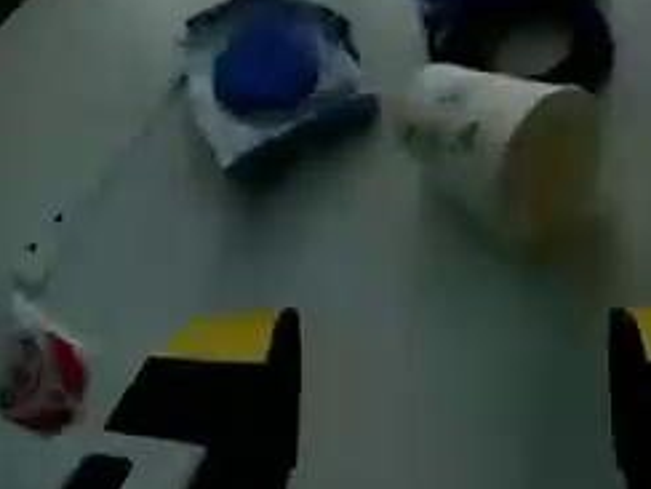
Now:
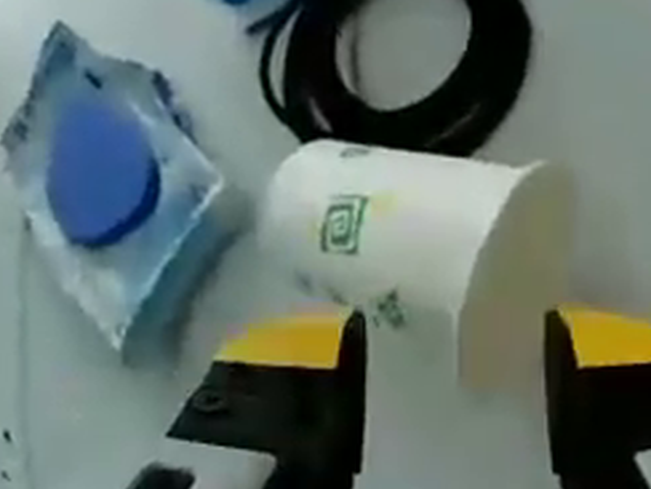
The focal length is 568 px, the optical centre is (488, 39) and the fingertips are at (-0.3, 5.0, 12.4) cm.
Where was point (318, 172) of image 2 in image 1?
[437, 76]
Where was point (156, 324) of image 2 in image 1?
[270, 155]
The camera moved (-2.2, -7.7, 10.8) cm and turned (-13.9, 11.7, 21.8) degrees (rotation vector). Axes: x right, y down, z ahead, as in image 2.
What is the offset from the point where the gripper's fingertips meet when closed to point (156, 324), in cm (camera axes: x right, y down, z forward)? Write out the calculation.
In image 1: (270, 155)
Lens distortion: too large to triangulate
Estimated depth ≈ 23.4 cm
Right of the camera ≈ -17.6 cm
Down from the camera ≈ 15.1 cm
From the fingertips = (right, down, depth) - fingertips = (-17.6, 15.1, 23.4) - (-0.3, 5.0, 12.4) = (-17.3, 10.1, 11.0) cm
Would the fingertips close on that exact spot? no
